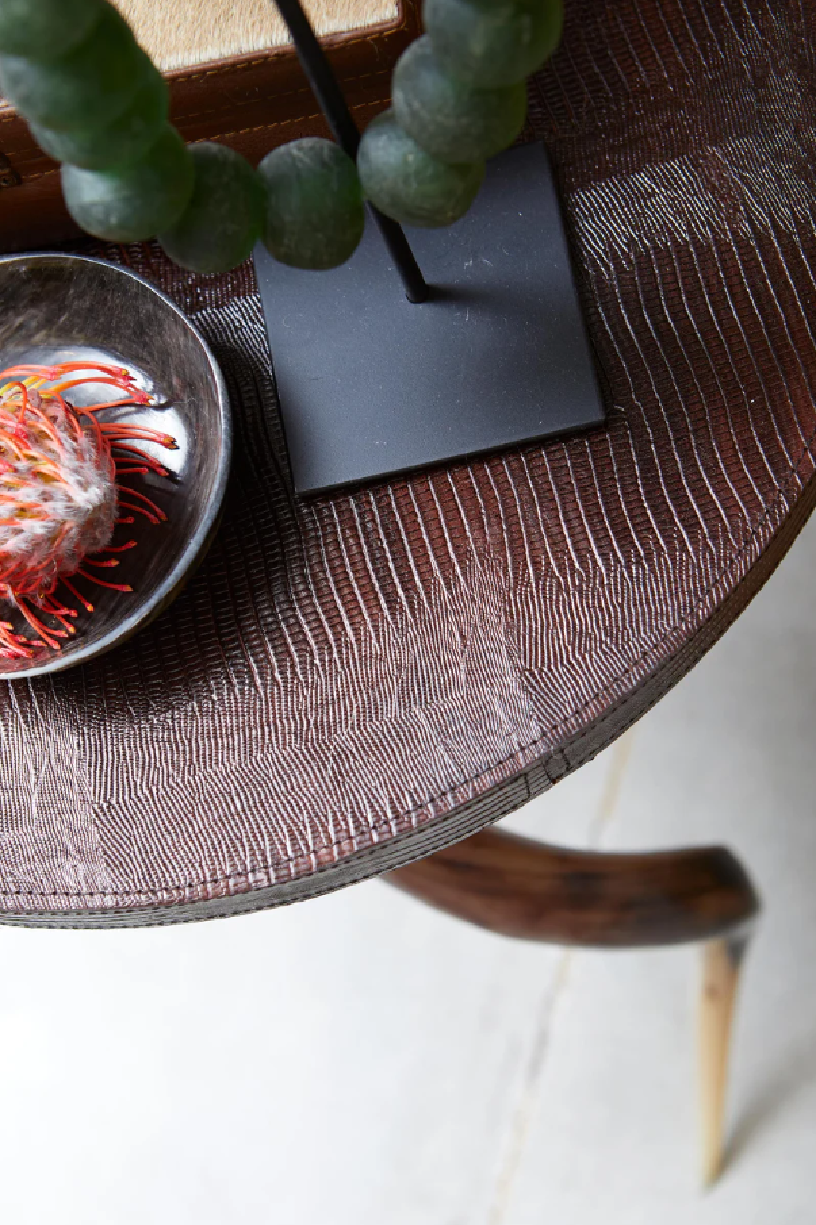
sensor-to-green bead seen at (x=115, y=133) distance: 0.64 metres
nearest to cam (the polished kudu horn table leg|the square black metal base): the square black metal base
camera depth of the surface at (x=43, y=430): 0.77 metres
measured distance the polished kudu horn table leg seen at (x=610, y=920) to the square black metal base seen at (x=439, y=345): 0.35 metres
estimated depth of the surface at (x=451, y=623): 0.79 metres
